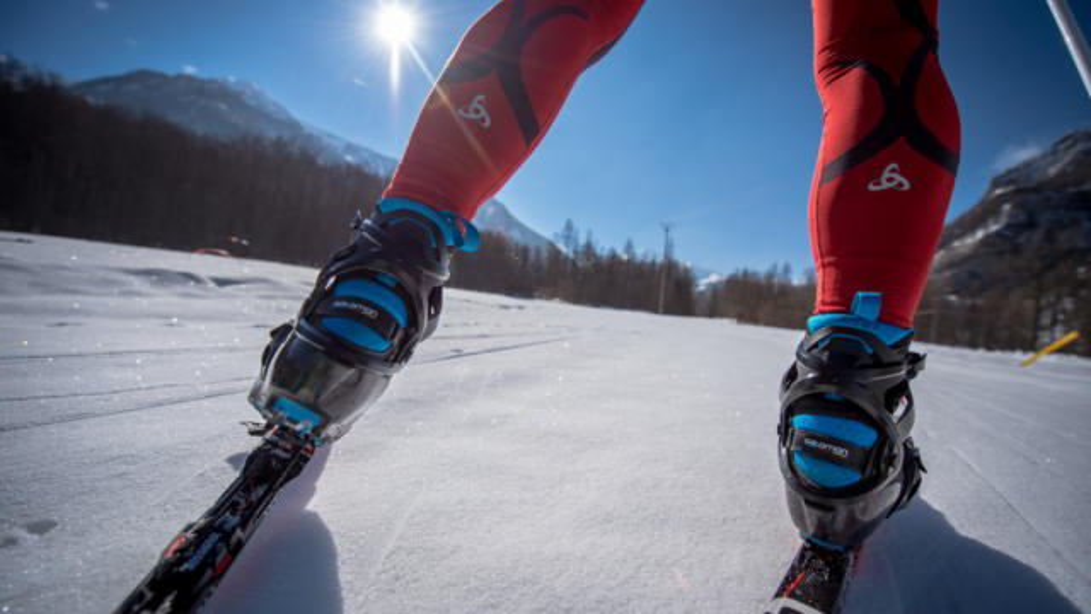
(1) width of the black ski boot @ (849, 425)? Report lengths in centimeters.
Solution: 11.4
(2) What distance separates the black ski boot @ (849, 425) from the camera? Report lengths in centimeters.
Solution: 43.3
